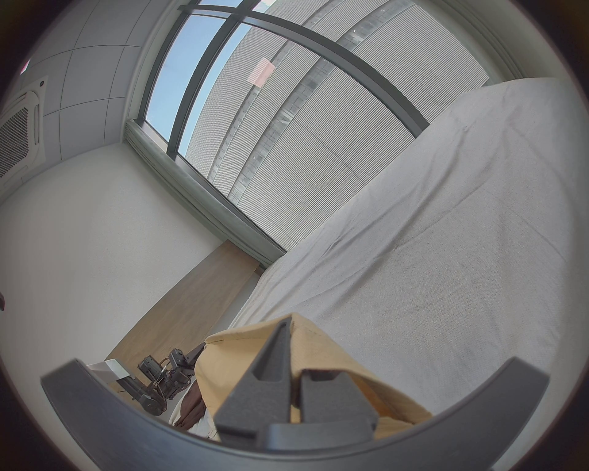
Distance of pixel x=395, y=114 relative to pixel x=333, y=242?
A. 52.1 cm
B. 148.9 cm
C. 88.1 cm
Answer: C
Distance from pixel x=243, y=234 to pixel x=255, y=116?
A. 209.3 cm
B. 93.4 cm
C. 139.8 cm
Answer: B
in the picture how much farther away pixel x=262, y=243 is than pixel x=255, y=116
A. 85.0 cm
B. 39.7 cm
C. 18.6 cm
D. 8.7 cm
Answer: B
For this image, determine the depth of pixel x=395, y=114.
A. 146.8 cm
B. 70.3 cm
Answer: B
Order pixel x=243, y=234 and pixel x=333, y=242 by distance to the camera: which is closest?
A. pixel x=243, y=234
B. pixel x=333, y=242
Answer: B
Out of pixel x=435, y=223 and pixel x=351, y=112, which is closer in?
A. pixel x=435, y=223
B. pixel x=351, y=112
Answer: A
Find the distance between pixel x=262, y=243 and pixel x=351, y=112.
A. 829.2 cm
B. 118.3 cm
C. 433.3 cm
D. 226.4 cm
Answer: B
